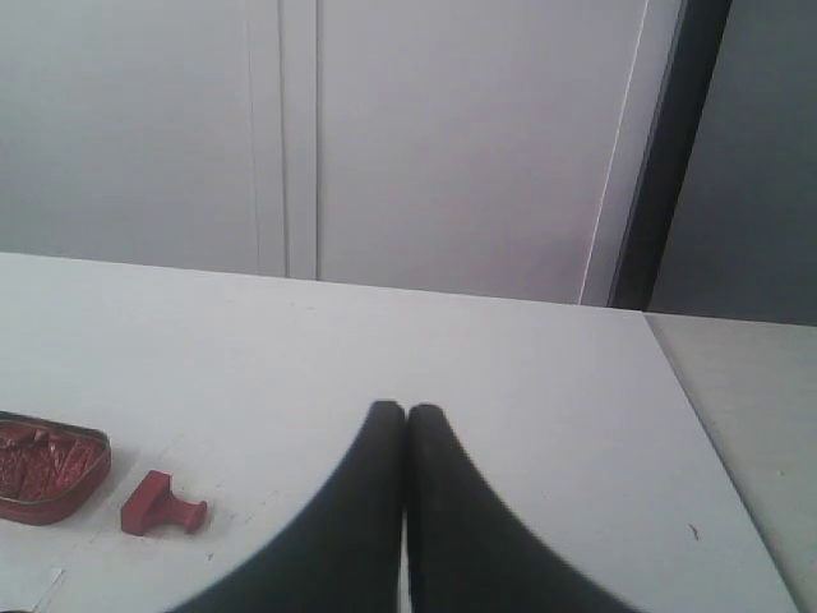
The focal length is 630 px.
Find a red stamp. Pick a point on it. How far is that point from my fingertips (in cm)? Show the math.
Where the fingertips would meet: at (403, 447), depth ≈ 12.0 cm
Red stamp: at (161, 507), depth ≈ 48.4 cm
Forward = object depth − fingertip depth = 48.4 − 12.0 = 36.4 cm
Right of the fingertips ≈ -18.6 cm
Down from the fingertips ≈ 14.1 cm
Straight-line distance = √(forward² + right² + down²) = √(36.4² + (-18.6)² + 14.1²) = 43.2 cm
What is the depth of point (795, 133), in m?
0.893
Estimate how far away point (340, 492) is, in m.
0.084
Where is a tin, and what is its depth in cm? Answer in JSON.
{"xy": [49, 469], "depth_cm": 49.2}
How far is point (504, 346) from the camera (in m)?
0.734
